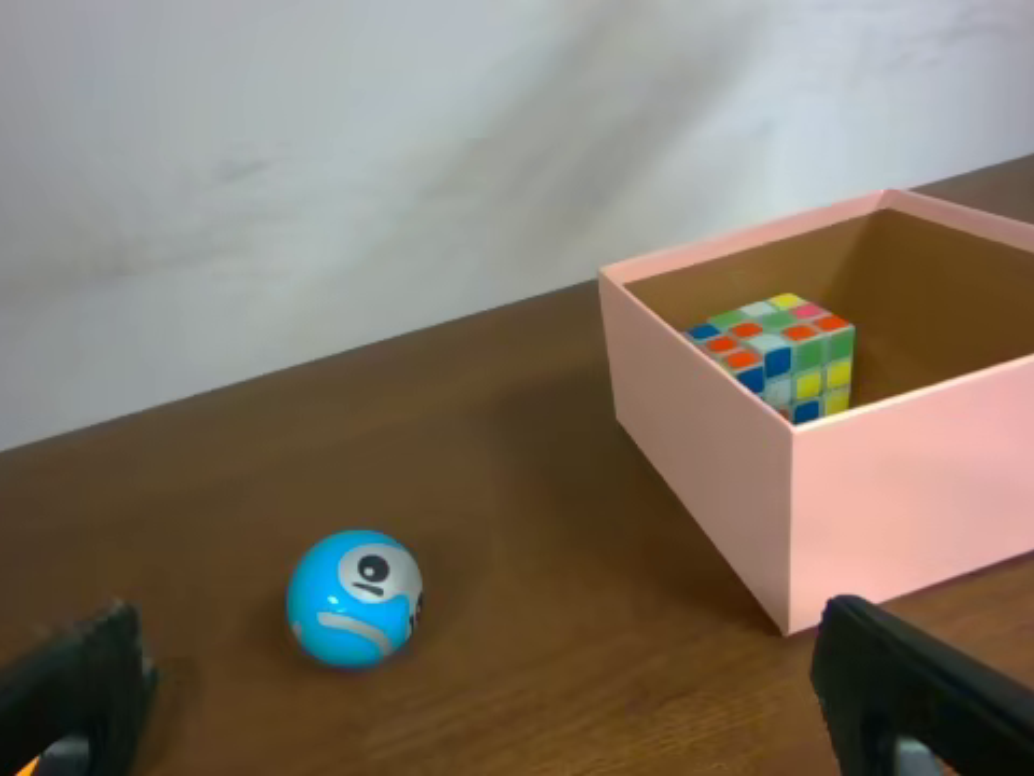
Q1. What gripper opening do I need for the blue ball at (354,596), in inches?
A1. 2.2

